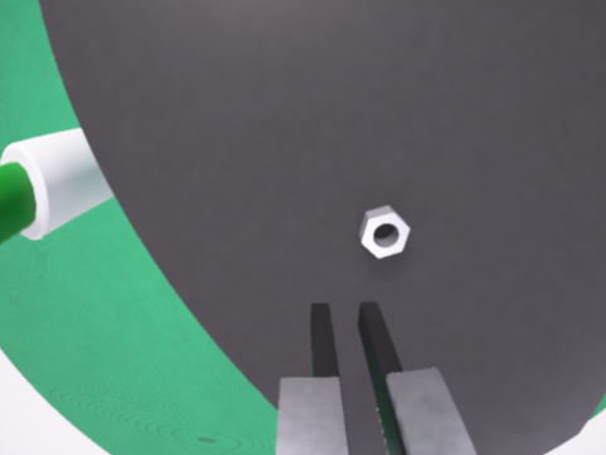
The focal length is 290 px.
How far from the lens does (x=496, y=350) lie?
8.51 inches

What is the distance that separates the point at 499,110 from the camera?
5.55 inches

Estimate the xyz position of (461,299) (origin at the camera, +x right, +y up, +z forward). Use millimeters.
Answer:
(122, -55, 195)

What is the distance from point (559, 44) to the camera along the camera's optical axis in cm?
11.4

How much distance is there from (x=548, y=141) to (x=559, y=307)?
168 millimetres

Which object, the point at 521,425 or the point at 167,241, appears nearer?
the point at 167,241

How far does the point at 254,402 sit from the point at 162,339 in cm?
66.7

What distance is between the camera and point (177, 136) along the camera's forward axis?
6.37 inches

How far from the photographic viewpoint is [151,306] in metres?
1.250

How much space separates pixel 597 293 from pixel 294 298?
325 millimetres

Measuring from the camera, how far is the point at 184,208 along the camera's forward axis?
7.10 inches

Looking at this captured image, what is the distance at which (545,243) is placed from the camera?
172mm

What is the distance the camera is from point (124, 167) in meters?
0.171

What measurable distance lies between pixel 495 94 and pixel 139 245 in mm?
1296

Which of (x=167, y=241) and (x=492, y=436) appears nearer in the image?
(x=167, y=241)

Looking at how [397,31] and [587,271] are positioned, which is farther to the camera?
[587,271]

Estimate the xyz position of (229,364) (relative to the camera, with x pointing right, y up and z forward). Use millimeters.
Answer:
(-386, -717, 1363)
